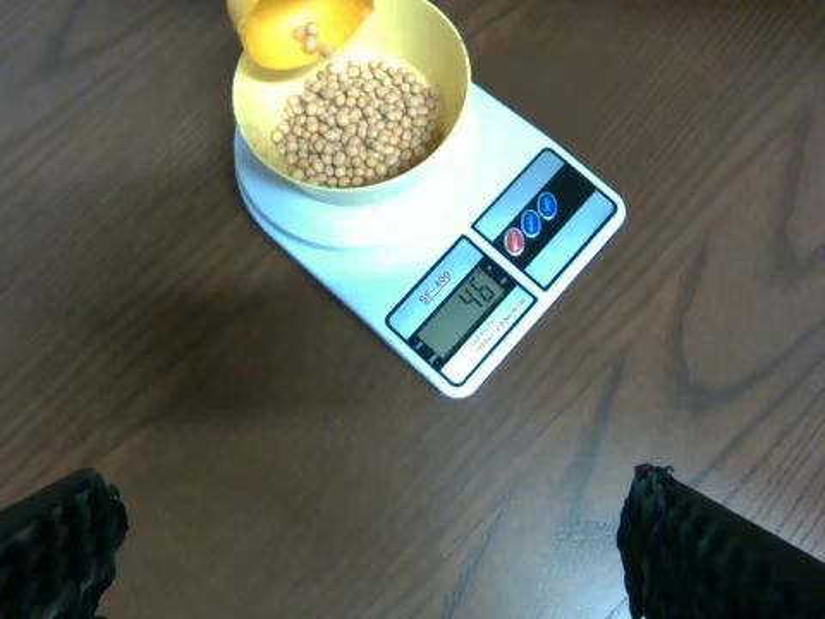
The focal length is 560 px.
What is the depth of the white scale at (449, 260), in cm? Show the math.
True span ≈ 15.0 cm
Edge pixels: (331, 290), (498, 102)
Span in pixels = sqrt((498 - 331)^2 + (290 - 102)^2) = 251 px
Depth = focal length * true span / span in pixels = 560 * 15.0 / 251 = 33.5 cm
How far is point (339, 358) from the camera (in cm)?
32.6
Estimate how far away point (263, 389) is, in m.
0.33
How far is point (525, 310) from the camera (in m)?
0.31
